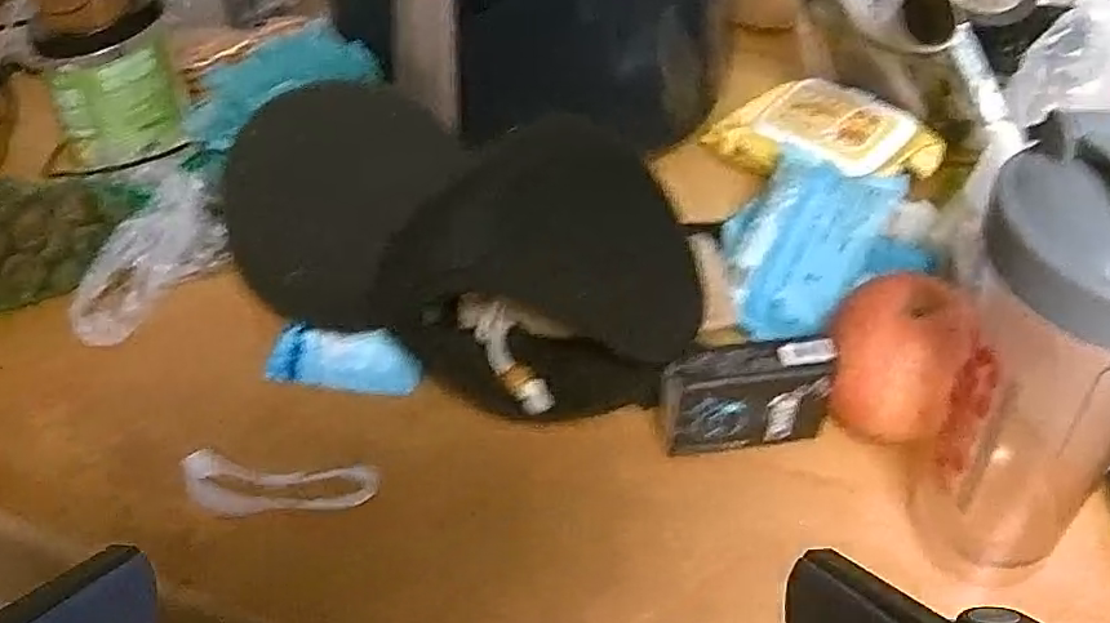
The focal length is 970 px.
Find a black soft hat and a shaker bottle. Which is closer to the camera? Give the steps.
Black soft hat: at (362, 221), depth: about 44.2 cm
Shaker bottle: at (1101, 279), depth: about 24.2 cm
Depths: 24.2 < 44.2
Answer: shaker bottle
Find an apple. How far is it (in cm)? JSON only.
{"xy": [900, 330], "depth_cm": 38.3}
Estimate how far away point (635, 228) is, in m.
0.397
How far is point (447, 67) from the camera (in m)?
0.486
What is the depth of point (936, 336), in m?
0.377
